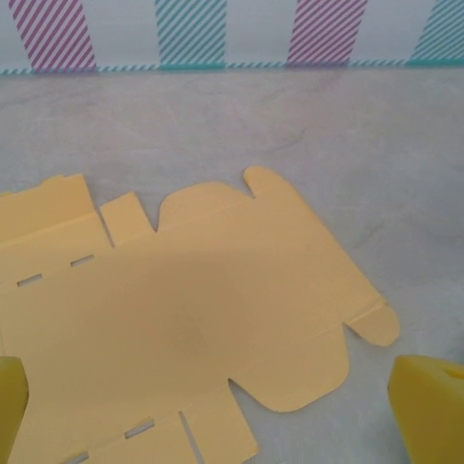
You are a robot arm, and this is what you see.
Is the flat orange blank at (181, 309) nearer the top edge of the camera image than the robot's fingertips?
Yes.

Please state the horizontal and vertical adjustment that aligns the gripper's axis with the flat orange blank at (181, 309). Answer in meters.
Move 0.019m left and 0.114m down.

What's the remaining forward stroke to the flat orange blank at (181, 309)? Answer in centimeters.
17.6cm forward.

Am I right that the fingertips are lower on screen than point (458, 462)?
No.

